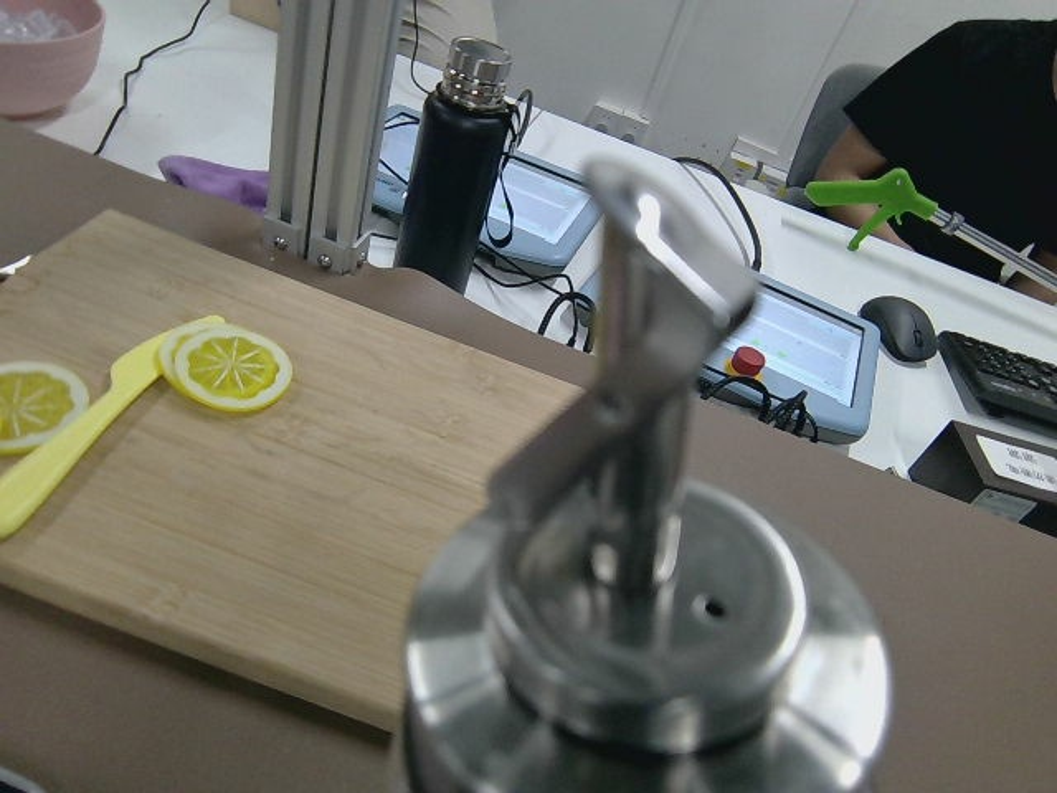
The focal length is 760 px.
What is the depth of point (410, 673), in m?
0.160
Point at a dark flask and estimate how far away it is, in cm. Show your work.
Position in the image: (464, 128)
Endpoints: (414, 150), (497, 173)
Apparent size = sqrt((497 - 414)^2 + (173 - 150)^2) = 86 px
Actual size ≈ 6.9 cm
Depth = focal length * actual size / apparent size = 760 * 6.9 / 86 = 61.0 cm
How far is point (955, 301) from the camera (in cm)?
102.8
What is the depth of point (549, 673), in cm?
14.7
